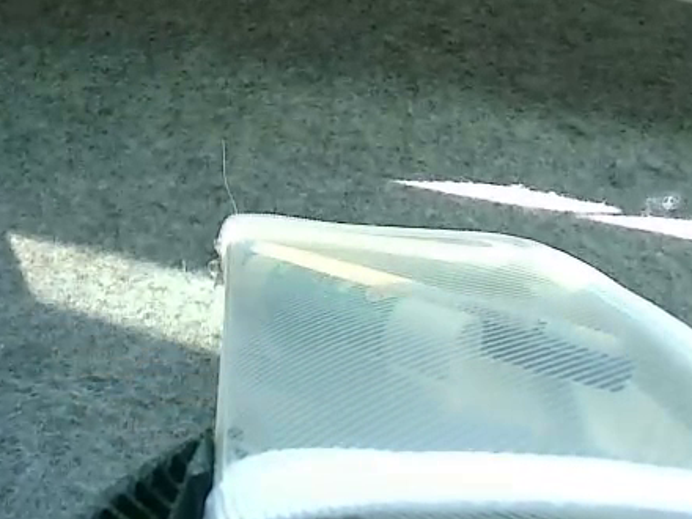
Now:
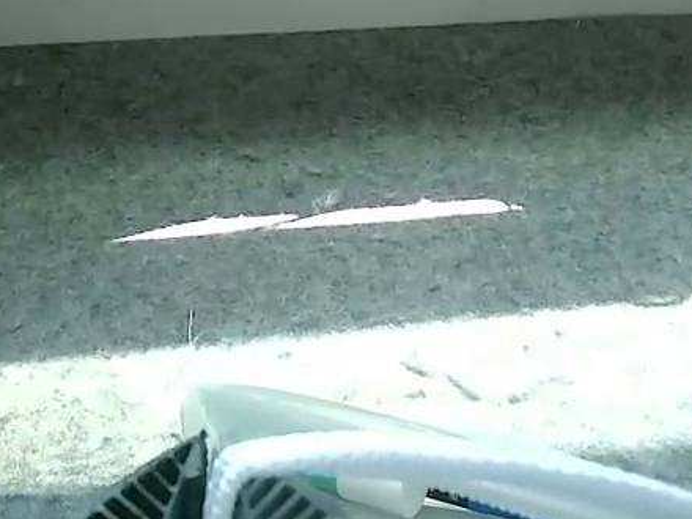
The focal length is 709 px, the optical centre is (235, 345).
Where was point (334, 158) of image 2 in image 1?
[679, 155]
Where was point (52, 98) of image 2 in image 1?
[362, 9]
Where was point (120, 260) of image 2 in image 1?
[399, 205]
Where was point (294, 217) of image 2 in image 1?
[617, 212]
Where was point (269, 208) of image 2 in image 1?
[587, 193]
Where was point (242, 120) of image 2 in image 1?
[575, 83]
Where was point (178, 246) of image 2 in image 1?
[469, 207]
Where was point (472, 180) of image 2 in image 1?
out of view
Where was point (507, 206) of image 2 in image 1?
out of view
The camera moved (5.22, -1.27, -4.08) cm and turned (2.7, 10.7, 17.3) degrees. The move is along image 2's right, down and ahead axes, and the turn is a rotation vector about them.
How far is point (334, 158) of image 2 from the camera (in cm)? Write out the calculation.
In image 1: (679, 155)
Lens distortion: small
Without the rotation = (679, 155) rotated by (-2.7, -10.7, -17.3) degrees = (447, 112)
Parallax in x = 447 − 334 = 113 px
Pixels from centre = 447 − 235 = 212 px
Depth = (focal length × move right − pixels from centre × move ahead) / parallax = (709 × 5.22 − 212 × (-4.08)) / 113 = (3700.98 − (-864.96)) / 113 = 4565.94 / 113 = 40.4 cm
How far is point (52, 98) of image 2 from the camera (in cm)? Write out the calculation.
In image 1: (362, 9)
Lens distortion: small
Without the rotation = (362, 9) rotated by (-2.7, -10.7, -17.3) degrees = (131, 47)
Parallax in x = 131 − 52 = 79 px
Pixels from centre = 131 − 235 = -104 px
Depth = (focal length × move right − pixels from centre × move ahead) / parallax = (709 × 5.22 − (-104) × (-4.08)) / 79 = (3700.98 − 424.32) / 79 = 3276.66 / 79 = 41.5 cm
